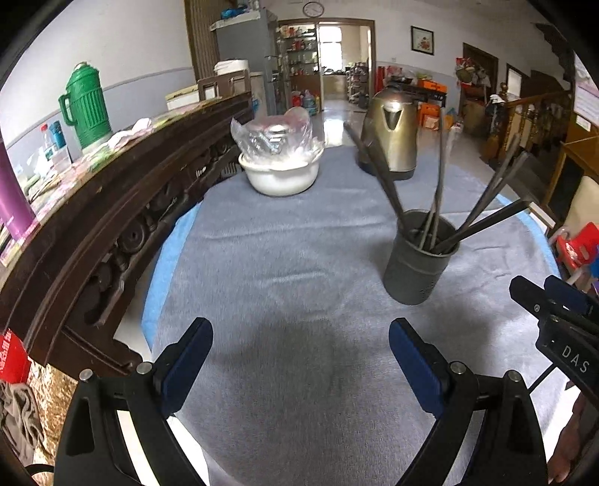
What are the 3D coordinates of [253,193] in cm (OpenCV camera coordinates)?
(-10.2, -14.2, 49.3)

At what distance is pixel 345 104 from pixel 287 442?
5.213 metres

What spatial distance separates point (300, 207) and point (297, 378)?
12.42 inches

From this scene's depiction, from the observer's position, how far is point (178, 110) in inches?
21.56

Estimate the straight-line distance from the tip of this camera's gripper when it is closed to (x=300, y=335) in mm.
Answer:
144

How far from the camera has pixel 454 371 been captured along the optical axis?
0.063 meters

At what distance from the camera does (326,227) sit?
0.396m

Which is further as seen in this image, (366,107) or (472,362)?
(366,107)

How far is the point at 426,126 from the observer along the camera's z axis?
3007 millimetres

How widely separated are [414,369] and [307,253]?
284 millimetres

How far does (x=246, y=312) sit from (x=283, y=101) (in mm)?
3381

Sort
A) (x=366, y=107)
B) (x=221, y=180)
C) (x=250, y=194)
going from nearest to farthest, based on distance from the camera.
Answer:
(x=250, y=194)
(x=221, y=180)
(x=366, y=107)

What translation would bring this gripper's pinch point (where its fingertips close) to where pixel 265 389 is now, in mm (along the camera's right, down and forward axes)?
(-36, 109, 87)

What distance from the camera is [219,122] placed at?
0.563 m

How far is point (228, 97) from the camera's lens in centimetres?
57.0

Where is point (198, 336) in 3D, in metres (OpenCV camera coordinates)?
(-0.046, 0.037, 0.094)

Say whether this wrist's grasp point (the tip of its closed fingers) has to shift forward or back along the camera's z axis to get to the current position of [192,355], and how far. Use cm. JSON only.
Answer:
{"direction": "back", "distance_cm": 4.6}

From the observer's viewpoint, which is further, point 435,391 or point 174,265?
point 174,265

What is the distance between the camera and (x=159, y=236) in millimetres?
400

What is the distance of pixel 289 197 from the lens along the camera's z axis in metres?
0.472

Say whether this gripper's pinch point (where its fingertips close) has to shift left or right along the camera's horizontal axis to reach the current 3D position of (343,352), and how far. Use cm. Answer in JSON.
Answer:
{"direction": "right", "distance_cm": 5.0}

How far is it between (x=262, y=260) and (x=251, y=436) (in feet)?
0.816

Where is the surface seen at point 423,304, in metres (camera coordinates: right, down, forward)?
(0.168, 0.065, 0.274)

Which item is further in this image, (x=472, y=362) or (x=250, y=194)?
(x=250, y=194)

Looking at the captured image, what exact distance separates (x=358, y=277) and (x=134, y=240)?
1.269ft

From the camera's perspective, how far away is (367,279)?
0.313 metres

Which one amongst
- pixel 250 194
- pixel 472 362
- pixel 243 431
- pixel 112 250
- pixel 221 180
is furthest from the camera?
pixel 221 180
